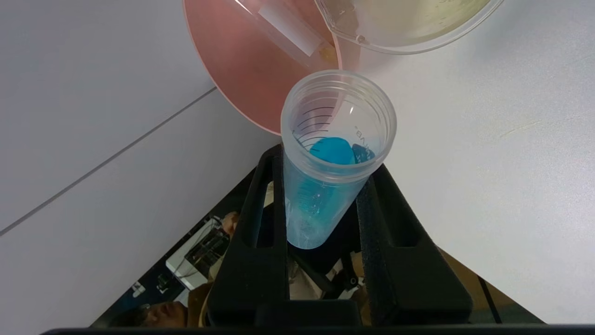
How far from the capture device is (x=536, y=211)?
249 mm

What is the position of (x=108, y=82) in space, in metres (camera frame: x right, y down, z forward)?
(-0.179, -0.080, 0.287)

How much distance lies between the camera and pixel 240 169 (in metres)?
0.710

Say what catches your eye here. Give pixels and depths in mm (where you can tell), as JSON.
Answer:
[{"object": "whitish band", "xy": [290, 30]}, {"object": "pink bowl", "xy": [236, 69], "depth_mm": 282}]

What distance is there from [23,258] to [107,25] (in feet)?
0.871

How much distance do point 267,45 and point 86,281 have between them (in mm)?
429

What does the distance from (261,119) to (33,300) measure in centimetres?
37.1

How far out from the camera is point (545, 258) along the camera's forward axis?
27.4cm

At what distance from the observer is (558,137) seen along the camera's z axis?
20.3 cm

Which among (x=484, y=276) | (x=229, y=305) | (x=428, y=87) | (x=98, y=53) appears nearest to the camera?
(x=229, y=305)

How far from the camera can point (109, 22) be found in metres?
0.255

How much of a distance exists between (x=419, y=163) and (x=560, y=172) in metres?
0.106

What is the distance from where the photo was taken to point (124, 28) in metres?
0.270

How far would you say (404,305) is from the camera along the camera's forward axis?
64 millimetres

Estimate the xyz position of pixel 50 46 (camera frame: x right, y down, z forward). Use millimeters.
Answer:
(-188, -91, 229)

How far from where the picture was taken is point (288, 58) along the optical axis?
285 mm

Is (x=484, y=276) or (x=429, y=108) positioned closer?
(x=429, y=108)

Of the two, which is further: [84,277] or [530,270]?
[84,277]
